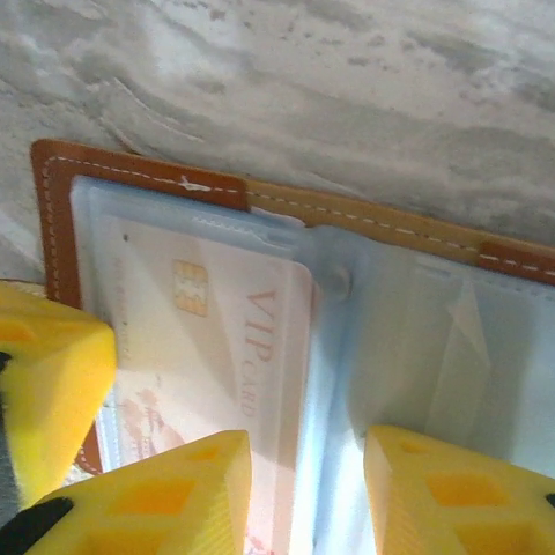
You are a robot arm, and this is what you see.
Question: What two moves in the plane normal to the approach direction would put the TCP in line with the sleeved credit card at pixel (222, 335)? Roughly is fine.
Answer: 2 cm left and 2 cm up

